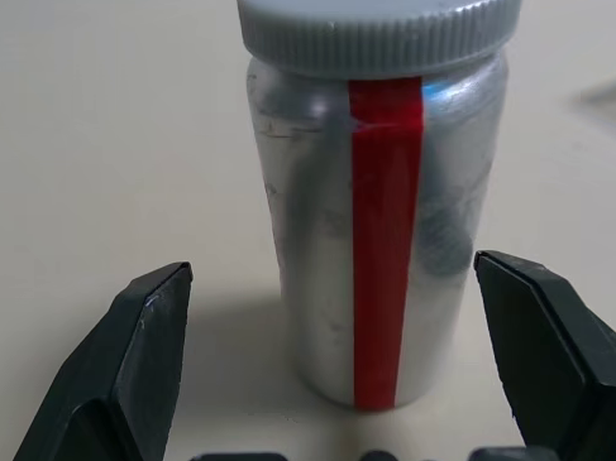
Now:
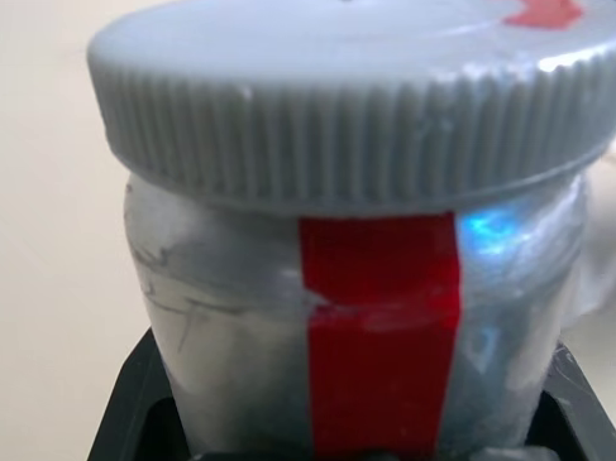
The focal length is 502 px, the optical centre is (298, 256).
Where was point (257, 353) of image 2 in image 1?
moved
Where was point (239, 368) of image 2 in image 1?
moved
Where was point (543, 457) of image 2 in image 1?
on the gripper
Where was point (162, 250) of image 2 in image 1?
moved
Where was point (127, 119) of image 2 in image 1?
on the gripper
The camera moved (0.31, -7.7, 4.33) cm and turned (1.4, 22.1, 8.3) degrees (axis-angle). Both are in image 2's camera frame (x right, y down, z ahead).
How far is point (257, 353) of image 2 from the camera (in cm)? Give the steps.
In image 1: it moved, so can't triangulate
Depth ≈ 6.1 cm
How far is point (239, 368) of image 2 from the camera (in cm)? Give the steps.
In image 1: it moved, so can't triangulate
Depth ≈ 6.3 cm
